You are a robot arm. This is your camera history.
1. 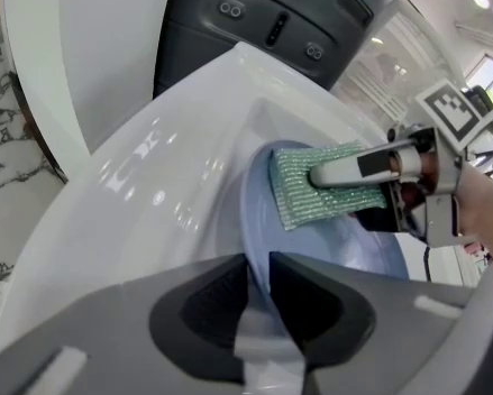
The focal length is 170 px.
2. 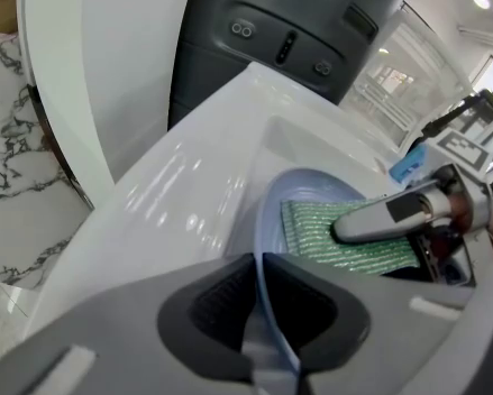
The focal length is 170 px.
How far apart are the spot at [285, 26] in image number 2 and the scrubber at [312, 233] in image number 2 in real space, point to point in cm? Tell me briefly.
I get 43.5 centimetres.
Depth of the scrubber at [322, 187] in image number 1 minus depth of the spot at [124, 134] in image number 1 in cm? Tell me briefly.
Depth difference is 8.8 centimetres.
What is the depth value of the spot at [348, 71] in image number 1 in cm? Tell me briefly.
About 50.1 centimetres from the camera.
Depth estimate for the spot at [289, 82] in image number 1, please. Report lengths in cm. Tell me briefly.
It's 24.3 centimetres away.
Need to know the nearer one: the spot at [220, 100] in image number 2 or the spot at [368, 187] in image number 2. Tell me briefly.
The spot at [220, 100] in image number 2 sits closer.
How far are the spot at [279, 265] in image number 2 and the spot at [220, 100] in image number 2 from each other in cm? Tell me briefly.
Roughly 15.6 centimetres in a straight line.
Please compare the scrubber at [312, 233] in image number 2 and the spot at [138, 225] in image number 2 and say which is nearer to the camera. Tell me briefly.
Closer: the spot at [138, 225] in image number 2
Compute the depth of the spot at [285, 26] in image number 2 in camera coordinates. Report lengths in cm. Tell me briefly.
Depth: 26.0 centimetres.
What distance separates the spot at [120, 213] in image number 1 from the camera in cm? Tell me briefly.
Close to 6.8 centimetres.
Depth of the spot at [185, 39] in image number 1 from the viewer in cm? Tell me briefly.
The depth is 28.2 centimetres.
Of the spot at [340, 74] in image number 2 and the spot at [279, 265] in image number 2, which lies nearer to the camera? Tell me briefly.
The spot at [279, 265] in image number 2 is the nearer one.
